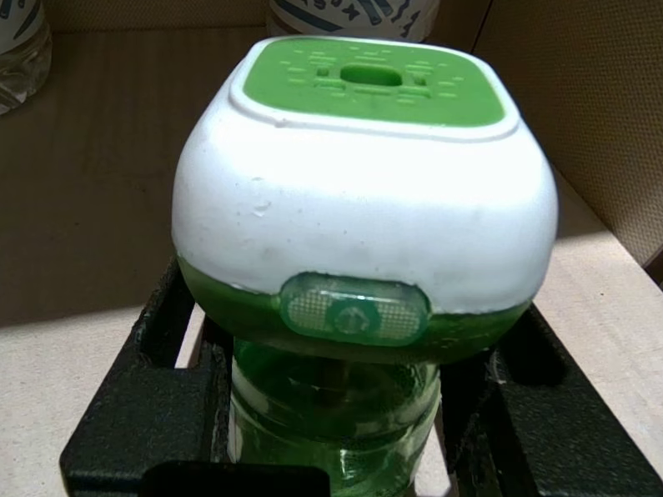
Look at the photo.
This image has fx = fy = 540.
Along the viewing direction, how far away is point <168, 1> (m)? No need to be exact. 0.22 m
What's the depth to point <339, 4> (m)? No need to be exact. 0.19 m
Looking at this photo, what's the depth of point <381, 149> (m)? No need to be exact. 0.07 m
